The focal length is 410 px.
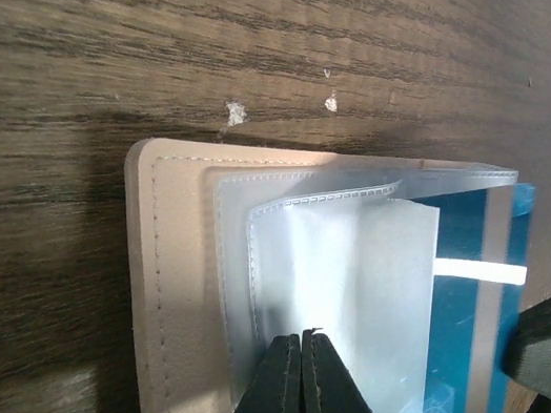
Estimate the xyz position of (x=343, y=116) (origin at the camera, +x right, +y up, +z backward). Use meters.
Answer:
(0.019, 0.025, -0.114)

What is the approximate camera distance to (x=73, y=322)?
0.068m

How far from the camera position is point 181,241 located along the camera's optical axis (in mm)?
77

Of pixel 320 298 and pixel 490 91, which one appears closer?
pixel 320 298

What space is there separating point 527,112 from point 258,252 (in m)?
0.223

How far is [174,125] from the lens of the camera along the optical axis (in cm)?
7.9

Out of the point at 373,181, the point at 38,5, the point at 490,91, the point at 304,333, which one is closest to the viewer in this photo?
the point at 38,5

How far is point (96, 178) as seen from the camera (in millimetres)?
70

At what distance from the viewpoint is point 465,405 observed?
126mm

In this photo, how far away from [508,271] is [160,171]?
10.1 cm

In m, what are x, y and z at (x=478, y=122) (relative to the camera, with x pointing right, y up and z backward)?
(0.094, 0.039, -0.184)

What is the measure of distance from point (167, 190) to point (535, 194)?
27.2cm

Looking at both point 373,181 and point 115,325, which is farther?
point 373,181

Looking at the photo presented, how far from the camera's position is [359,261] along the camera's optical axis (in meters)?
0.109

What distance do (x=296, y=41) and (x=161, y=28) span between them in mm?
36

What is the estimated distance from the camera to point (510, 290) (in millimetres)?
118

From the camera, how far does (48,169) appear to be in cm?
6.5

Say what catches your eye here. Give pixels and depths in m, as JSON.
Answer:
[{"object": "blue card", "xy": [473, 301], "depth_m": 0.115}]
